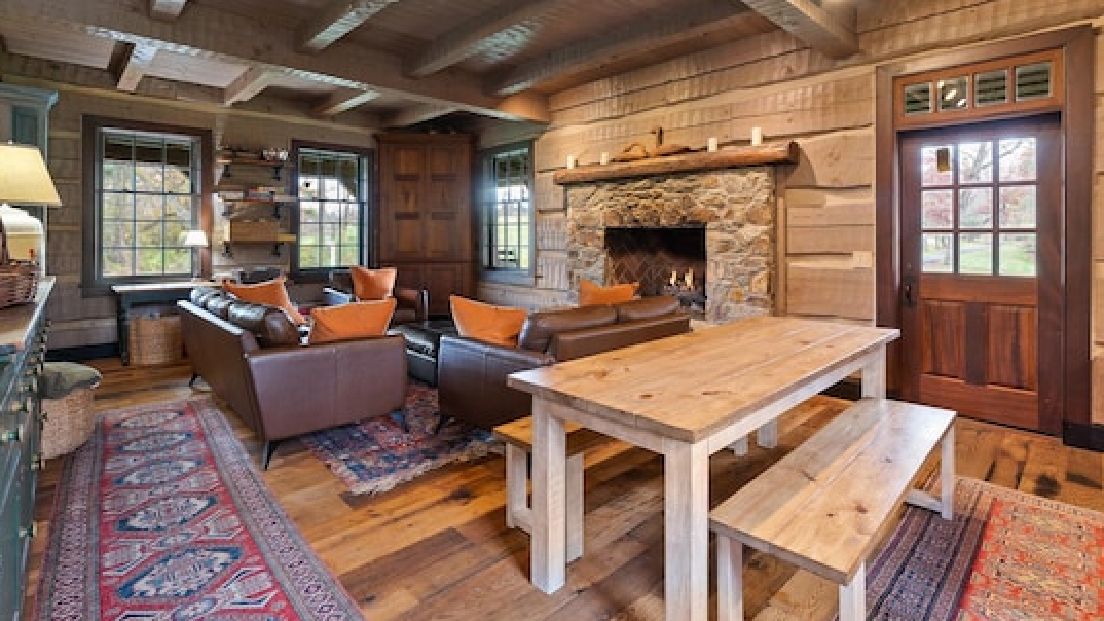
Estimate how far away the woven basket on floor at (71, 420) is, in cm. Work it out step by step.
Endpoints: (92, 390), (43, 460)
Real span ≈ 46.0 cm
Span in pixels = √((92 - 43)² + (460 - 390)²) = 85 px
Focal length ≈ 540 px
Depth = focal length · real span / span in pixels = 540 · 46.0 / 85 = 292.2 cm
